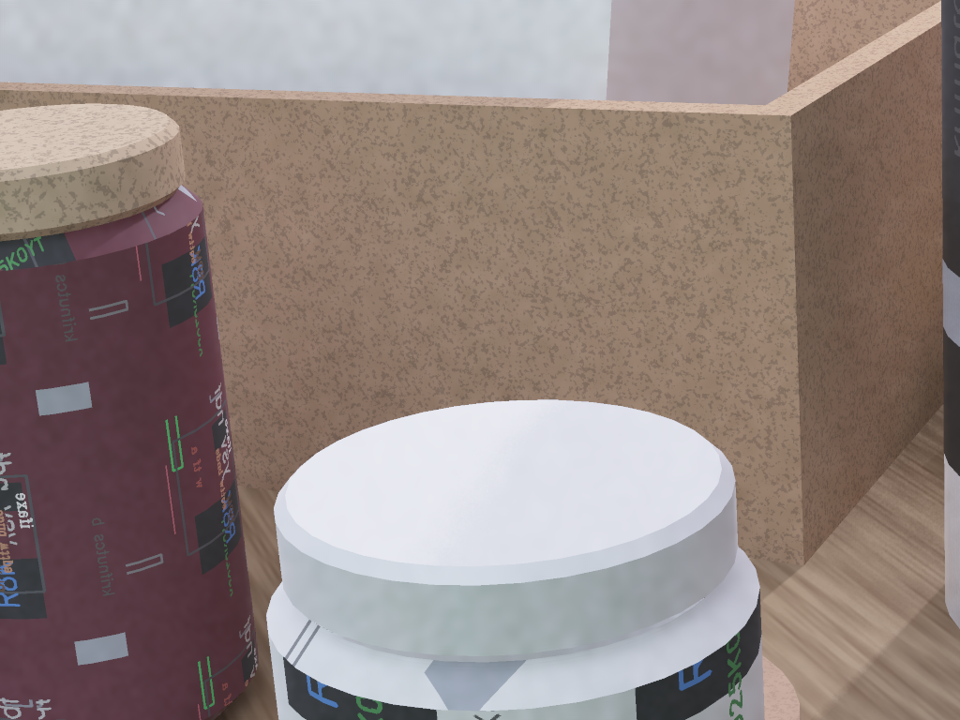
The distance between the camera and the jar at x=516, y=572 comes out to 29 cm.
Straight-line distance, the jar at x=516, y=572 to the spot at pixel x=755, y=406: 25 cm.
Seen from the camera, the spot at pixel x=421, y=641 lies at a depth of 29 cm.
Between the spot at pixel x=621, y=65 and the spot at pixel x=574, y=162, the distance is 4 cm.
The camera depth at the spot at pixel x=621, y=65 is 56 cm.
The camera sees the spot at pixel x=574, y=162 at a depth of 53 cm.
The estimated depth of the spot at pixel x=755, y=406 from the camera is 53 cm.
